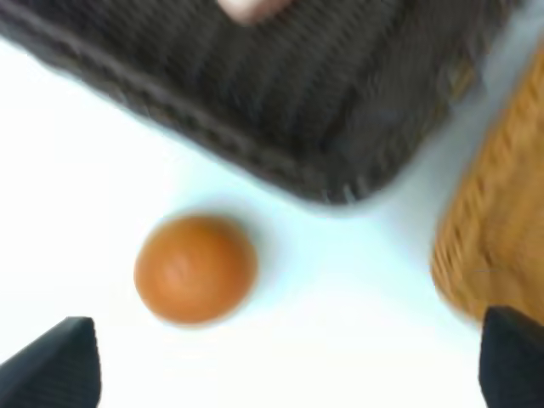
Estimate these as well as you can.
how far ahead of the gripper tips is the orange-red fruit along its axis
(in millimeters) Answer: 128 millimetres
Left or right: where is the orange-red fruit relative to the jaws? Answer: left
